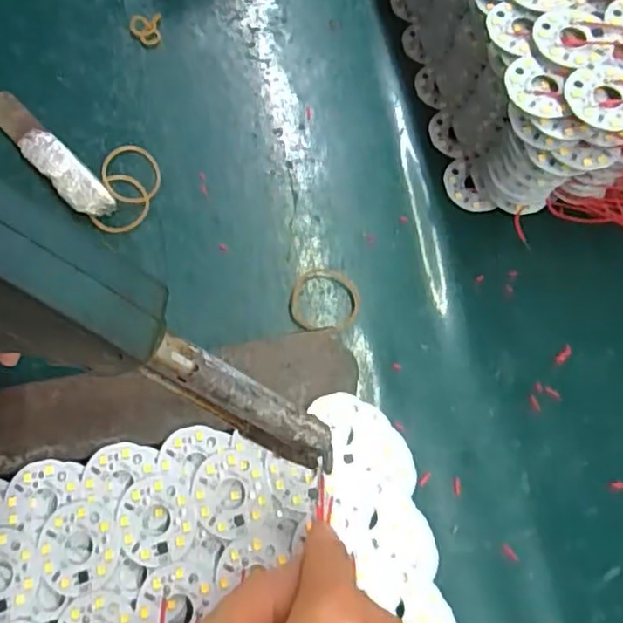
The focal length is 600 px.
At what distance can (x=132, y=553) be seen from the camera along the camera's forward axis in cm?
24.9

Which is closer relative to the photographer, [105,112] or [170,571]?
[170,571]

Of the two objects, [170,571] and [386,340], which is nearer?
[170,571]

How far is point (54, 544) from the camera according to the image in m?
0.24

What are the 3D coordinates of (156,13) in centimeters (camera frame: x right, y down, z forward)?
(-9.1, -17.7, 32.2)

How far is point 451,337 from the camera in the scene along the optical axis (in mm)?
315

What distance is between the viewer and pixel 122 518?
0.25m

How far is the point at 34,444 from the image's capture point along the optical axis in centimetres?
25.5

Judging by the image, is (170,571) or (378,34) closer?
(170,571)

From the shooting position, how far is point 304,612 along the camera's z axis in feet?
0.65

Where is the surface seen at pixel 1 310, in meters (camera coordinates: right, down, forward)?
(-0.085, -0.001, 0.157)

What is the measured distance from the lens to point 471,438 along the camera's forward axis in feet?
1.00

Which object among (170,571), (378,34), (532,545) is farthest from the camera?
(378,34)

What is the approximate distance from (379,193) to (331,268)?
0.05 m

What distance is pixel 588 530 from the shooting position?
30.5cm

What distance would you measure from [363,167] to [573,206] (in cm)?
10.4

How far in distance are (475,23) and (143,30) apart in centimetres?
18.0

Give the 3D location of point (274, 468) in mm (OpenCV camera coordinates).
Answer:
(-18, 60, 266)

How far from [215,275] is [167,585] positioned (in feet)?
0.42

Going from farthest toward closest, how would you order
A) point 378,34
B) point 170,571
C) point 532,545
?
point 378,34
point 532,545
point 170,571

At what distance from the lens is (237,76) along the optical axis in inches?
12.79

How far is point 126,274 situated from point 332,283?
0.15m

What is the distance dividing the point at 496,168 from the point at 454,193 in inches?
1.24
